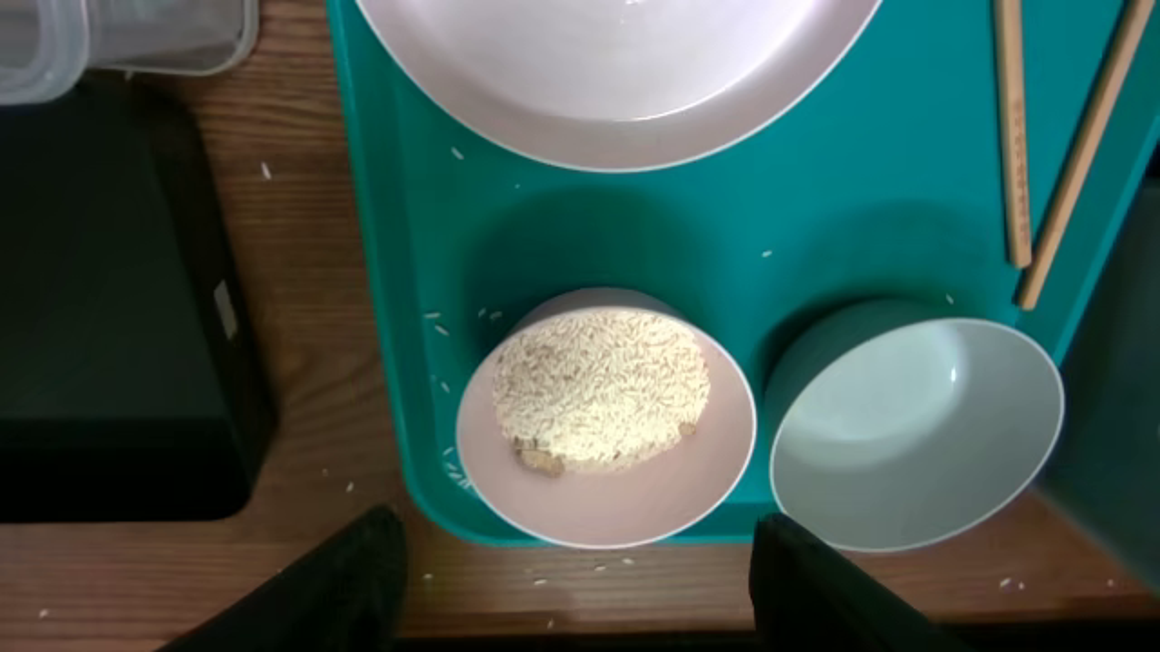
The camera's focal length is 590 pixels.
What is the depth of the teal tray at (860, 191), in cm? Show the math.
Actual size: about 30.5 cm
Edges: (370, 272), (1099, 272)
Apparent size = 1099 - 370 = 729 px
Depth = focal length * actual size / apparent size = 590 * 30.5 / 729 = 24.7 cm
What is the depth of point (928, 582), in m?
0.352
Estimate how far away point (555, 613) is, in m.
0.359
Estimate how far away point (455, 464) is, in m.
0.300
